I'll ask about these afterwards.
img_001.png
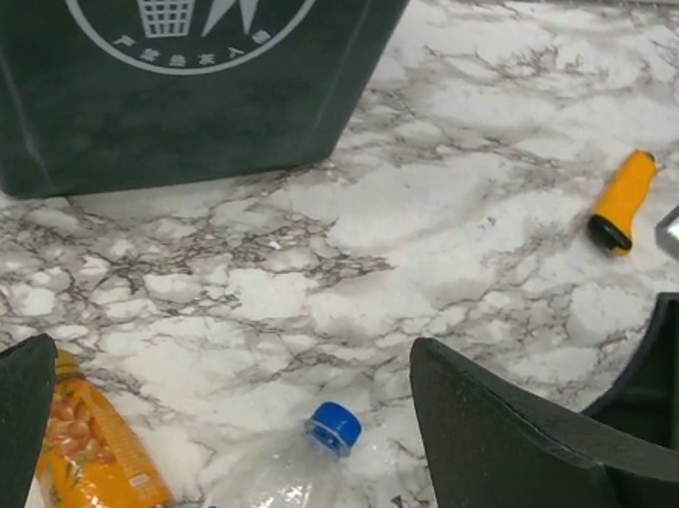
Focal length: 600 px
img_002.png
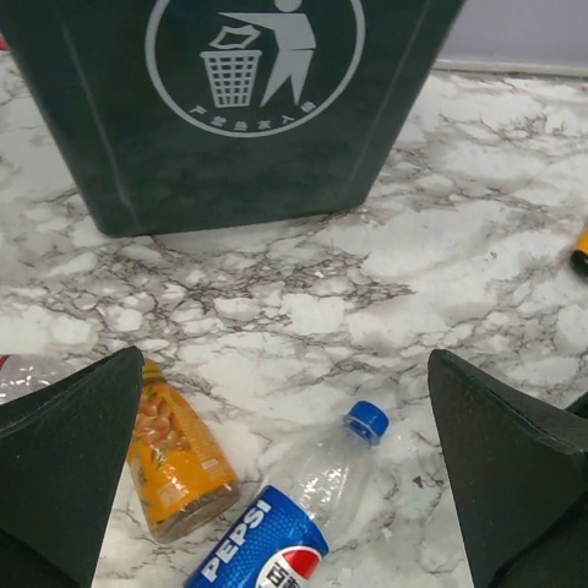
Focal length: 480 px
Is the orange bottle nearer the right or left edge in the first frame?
left
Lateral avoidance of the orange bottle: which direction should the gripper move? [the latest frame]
right
